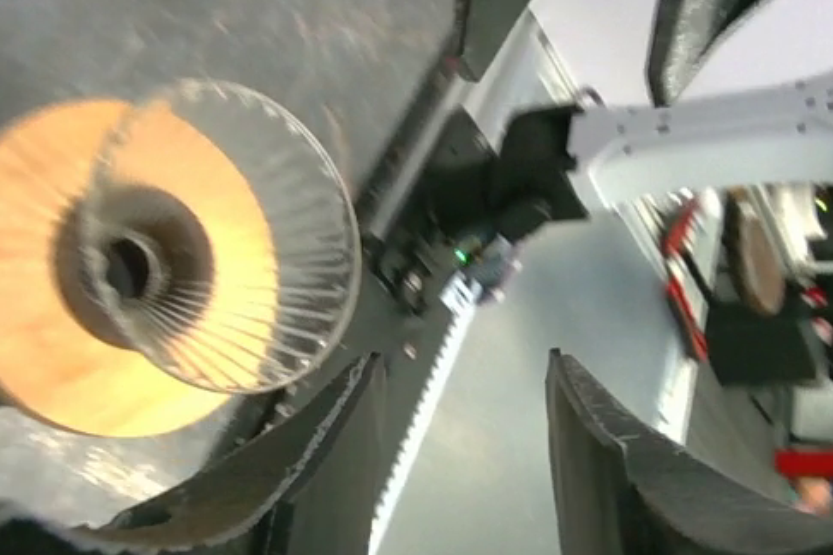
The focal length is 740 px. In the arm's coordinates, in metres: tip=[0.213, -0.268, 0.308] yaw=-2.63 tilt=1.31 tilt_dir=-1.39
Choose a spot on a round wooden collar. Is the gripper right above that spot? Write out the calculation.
Round wooden collar: at (83, 382)
Spot straight below the gripper: (99, 404)
Gap right in the image ≈ -0.006 m
Gap up in the image ≈ 0.007 m
Image right, in the arm's axes = (cos(yaw), sin(yaw)) = (cos(-2.63), sin(-2.63)) = (-0.872, -0.490)
Image up, in the arm's axes = (-sin(yaw), cos(yaw)) = (0.490, -0.872)
Move = gap right × image right + gap up × image up = -0.006 × (-0.872, -0.490) + 0.007 × (0.490, -0.872) = (0.009, -0.003) m
New position = tip + move = (0.213, -0.268) + (0.009, -0.003) = (0.222, -0.271) m
Length of the move = √(0.009² + (-0.003)²) = 0.009 m
Lined up (within 0.02 m)? 0.009 < 0.02, so yes
